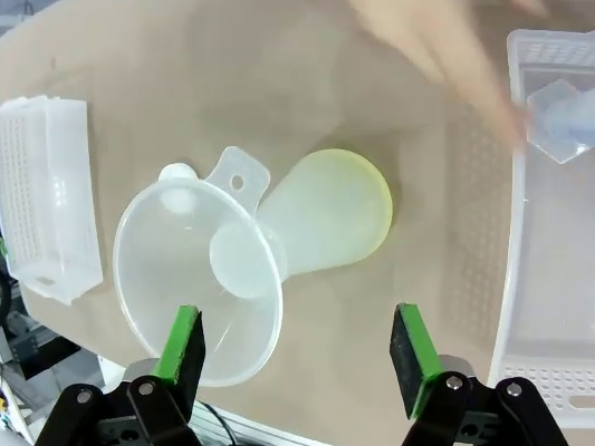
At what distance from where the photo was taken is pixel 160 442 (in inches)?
3.18

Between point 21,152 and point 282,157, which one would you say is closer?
point 282,157

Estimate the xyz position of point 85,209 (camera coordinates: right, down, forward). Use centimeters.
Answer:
(-30.1, -1.9, 52.1)

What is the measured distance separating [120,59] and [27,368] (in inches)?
85.47

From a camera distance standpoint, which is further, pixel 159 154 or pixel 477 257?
pixel 159 154

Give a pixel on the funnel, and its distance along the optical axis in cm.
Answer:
(197, 280), 22.9 cm

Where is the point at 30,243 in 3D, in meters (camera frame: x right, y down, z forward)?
(-0.476, 0.039, 0.613)

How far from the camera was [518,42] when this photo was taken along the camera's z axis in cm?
21.5

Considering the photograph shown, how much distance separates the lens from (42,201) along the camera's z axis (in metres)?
0.604

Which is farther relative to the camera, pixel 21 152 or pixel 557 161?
pixel 21 152

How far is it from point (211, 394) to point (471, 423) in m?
0.484

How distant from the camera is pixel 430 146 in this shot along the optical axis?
1.068ft

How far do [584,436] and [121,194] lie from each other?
2.059 feet

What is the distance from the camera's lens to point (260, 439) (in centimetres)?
69.5

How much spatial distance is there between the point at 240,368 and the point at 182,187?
0.087m

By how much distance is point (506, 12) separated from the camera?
26.9cm

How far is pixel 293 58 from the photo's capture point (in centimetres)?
35.9

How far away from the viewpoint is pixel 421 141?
32.7 cm
